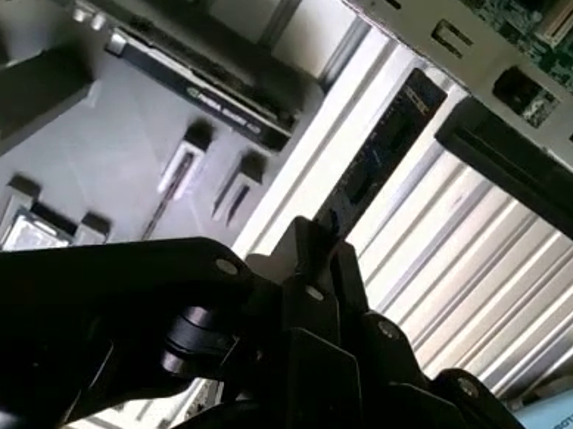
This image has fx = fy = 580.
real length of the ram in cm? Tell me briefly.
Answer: 4.0 cm, roughly.
